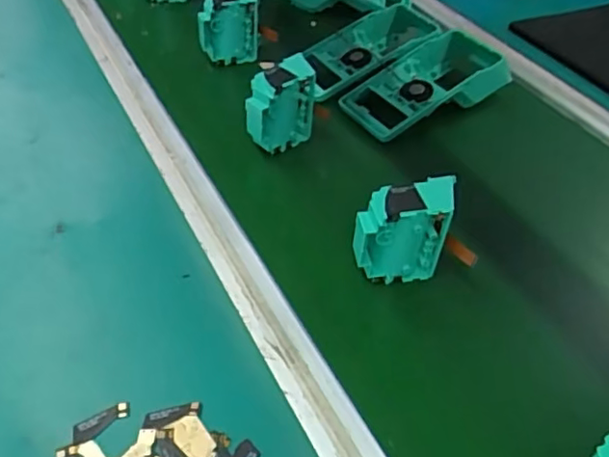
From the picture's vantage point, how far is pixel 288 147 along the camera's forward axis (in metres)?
0.59

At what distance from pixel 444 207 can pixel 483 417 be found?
14.8 cm

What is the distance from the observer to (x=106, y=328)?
42.4 cm

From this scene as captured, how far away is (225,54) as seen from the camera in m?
0.69

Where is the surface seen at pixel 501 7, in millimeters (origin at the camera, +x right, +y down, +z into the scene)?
(336, -377, 1018)

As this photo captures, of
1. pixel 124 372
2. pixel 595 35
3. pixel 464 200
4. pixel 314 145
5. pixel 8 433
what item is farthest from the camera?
pixel 595 35

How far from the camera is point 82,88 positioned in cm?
64.0

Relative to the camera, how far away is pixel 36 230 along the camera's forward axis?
0.48 meters

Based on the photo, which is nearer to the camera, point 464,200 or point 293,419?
point 293,419

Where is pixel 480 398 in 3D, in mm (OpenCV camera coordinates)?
(124, 120, 421)

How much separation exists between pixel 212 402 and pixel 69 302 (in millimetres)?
138

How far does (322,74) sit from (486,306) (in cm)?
34.2

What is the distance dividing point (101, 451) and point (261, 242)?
21.0 centimetres

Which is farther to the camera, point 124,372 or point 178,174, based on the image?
point 178,174

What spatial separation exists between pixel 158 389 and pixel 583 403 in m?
0.29

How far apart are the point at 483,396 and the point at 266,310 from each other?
0.17m

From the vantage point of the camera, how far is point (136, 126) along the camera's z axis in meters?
0.59

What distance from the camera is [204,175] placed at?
1.791 feet

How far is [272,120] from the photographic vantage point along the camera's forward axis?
0.55 m

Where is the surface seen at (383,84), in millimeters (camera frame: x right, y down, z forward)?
(86, -158, 654)

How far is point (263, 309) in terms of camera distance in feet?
1.44

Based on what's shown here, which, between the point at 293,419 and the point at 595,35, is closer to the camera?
the point at 293,419

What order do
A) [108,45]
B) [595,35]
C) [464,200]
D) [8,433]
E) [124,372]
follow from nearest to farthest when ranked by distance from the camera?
1. [8,433]
2. [124,372]
3. [464,200]
4. [108,45]
5. [595,35]
